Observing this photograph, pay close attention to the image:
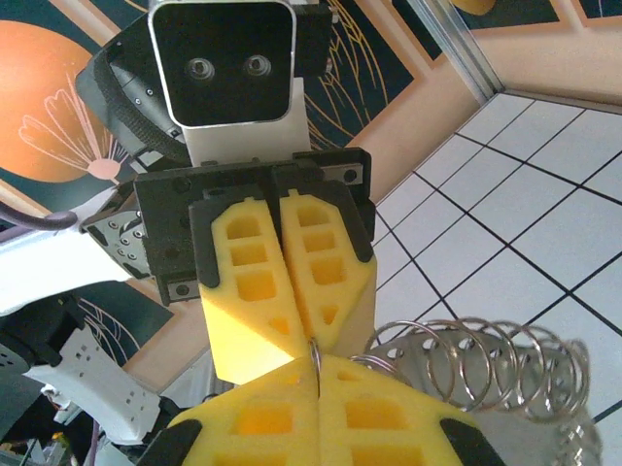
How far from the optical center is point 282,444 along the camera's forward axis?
0.190ft

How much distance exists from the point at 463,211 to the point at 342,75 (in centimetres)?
33.5

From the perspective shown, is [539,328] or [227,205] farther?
[539,328]

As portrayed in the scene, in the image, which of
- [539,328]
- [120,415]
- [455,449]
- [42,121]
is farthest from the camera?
[42,121]

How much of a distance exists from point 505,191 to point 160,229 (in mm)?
487

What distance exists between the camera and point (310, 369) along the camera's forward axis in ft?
0.270

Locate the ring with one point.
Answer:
[314, 353]

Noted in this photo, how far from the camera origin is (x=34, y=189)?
2.307 ft

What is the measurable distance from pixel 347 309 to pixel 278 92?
7.8 cm

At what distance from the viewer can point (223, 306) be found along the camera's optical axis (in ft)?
0.341

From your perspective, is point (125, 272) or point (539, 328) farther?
point (539, 328)

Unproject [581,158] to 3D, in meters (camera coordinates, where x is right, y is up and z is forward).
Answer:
(0.324, 0.094, 0.454)

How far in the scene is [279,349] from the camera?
97 mm

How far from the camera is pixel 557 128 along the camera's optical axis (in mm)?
514

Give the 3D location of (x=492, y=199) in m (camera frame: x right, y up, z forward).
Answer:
(0.248, 0.051, 0.522)

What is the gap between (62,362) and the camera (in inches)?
16.39

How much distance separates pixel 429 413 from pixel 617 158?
489 mm

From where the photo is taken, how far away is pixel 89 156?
2.273 feet
